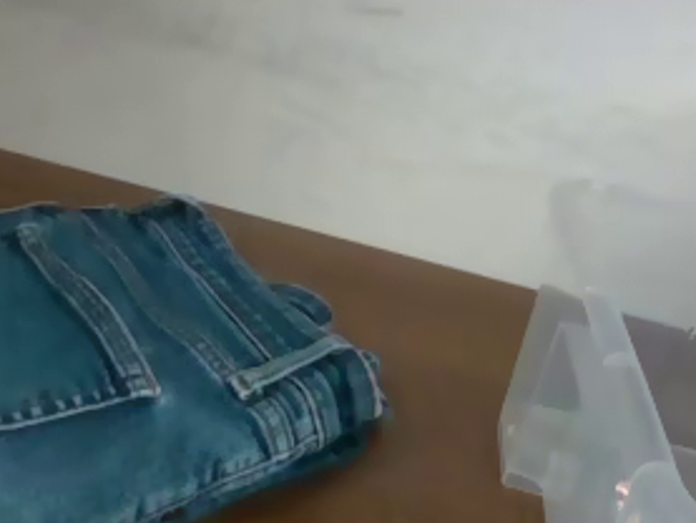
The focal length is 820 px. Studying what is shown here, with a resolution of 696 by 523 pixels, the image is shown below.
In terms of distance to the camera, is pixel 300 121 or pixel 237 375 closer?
pixel 237 375

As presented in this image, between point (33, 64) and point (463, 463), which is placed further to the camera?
point (33, 64)

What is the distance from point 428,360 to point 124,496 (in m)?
0.258

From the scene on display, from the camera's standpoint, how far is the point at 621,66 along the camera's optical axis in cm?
57.2

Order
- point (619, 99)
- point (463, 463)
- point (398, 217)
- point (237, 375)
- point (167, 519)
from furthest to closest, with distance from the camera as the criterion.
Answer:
point (398, 217) > point (619, 99) > point (463, 463) > point (237, 375) > point (167, 519)

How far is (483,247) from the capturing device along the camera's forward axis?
0.631 m

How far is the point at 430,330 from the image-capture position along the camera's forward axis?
1.775ft

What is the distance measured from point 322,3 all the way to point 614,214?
266mm

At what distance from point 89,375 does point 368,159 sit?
342 mm

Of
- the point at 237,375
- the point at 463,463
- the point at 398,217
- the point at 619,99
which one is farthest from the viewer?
the point at 398,217

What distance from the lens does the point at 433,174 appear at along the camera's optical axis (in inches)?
24.14

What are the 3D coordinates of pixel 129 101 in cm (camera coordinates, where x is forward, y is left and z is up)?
(61.2, 16.7, 12.1)

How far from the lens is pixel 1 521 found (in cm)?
25.9

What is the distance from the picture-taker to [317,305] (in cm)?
45.4

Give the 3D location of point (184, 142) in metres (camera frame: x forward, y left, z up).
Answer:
(0.621, 0.126, 0.091)

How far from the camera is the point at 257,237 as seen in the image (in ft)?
1.983

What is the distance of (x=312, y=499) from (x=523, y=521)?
10.4cm

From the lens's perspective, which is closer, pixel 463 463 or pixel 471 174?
pixel 463 463

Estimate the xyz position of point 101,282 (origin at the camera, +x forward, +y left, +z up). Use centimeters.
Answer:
(37.9, 11.7, -1.0)

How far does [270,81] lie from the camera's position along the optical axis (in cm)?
59.7

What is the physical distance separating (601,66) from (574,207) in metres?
0.205

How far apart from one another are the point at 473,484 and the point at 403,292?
0.641 feet

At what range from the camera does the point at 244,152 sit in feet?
2.031
